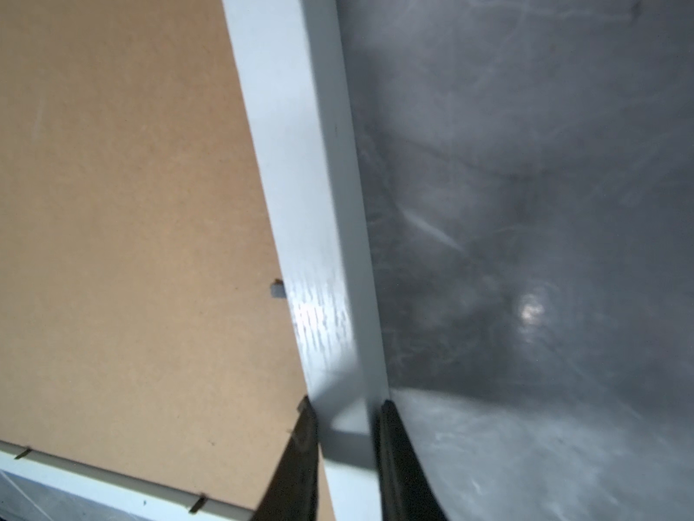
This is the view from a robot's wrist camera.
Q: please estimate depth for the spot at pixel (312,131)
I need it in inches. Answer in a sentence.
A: The distance from the camera to the spot at pixel (312,131) is 2.6 in.
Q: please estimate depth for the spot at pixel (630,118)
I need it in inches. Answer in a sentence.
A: The distance from the camera to the spot at pixel (630,118) is 2.6 in.
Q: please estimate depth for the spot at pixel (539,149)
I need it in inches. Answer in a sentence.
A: The distance from the camera to the spot at pixel (539,149) is 2.8 in.
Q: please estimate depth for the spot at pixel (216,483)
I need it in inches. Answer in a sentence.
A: The distance from the camera to the spot at pixel (216,483) is 5.8 in.
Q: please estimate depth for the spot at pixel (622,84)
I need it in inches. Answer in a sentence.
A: The distance from the camera to the spot at pixel (622,84) is 2.5 in.
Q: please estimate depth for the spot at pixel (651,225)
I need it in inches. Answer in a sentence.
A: The distance from the camera to the spot at pixel (651,225) is 2.7 in.
